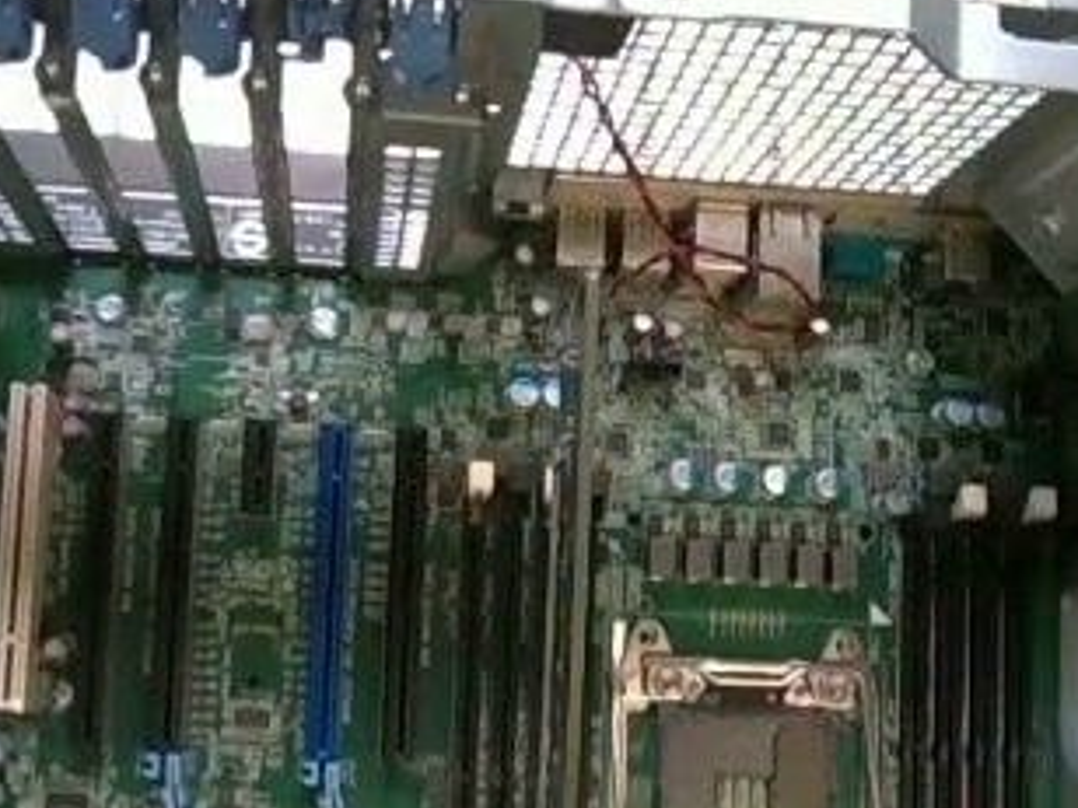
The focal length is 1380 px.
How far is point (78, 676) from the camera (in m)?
0.359
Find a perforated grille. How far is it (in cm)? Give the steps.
Pixel: (775, 99)
Edges: (528, 88), (1010, 126)
Size in the image = sqrt((1010 - 528)^2 + (126 - 88)^2) = 483 px
Physical size: about 11.0 cm
Depth = focal length * physical size / size in the image = 1380 * 11.0 / 483 = 31.4 cm
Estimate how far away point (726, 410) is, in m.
0.388
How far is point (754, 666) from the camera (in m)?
0.380
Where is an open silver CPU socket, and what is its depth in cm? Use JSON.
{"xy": [747, 771], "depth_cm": 37.7}
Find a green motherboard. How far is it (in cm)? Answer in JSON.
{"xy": [239, 592], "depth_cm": 37.3}
